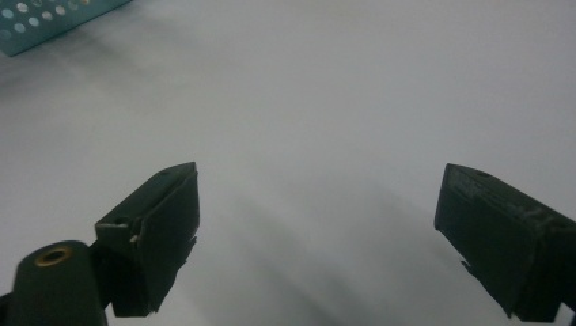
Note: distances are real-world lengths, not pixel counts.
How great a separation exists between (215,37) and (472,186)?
0.928 ft

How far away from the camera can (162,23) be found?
12.95 inches

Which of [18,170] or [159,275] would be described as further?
[18,170]

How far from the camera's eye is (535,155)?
0.565 ft

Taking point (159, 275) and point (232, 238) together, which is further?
point (232, 238)

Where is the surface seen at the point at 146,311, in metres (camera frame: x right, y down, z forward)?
(-0.031, 0.033, 0.065)

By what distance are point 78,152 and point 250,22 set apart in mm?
202

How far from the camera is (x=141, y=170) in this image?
7.96 inches

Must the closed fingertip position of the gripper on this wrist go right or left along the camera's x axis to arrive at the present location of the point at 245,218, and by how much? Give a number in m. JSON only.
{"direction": "left", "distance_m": 0.033}

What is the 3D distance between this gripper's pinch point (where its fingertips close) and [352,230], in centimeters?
6.1

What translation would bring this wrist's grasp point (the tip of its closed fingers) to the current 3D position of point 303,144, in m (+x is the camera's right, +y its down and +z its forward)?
(0.002, -0.019, 0.086)

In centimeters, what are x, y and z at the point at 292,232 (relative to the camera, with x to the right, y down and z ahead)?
(0.3, 3.8, 16.2)

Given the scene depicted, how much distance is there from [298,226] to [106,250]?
11.3 centimetres

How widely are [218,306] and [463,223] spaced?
0.382 ft

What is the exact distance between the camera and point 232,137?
0.210 metres

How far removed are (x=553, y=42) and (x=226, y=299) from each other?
0.302 metres

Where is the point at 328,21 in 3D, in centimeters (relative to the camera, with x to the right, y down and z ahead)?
(4.0, -13.9, 29.0)

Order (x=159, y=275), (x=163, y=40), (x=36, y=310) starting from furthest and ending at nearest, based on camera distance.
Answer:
(x=163, y=40)
(x=159, y=275)
(x=36, y=310)

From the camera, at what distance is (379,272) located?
144 mm

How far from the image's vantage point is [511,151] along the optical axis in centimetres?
17.6

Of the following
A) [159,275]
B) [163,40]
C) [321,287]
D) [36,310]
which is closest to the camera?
[36,310]

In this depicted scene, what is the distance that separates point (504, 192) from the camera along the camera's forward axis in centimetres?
7.3

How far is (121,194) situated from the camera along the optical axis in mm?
191

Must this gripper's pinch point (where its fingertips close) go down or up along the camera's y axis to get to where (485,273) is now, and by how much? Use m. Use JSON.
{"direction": "down", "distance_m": 0.022}

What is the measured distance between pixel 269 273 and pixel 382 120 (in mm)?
126

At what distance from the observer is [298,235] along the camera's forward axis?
16.1 cm

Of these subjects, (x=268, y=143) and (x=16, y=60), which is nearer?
(x=268, y=143)
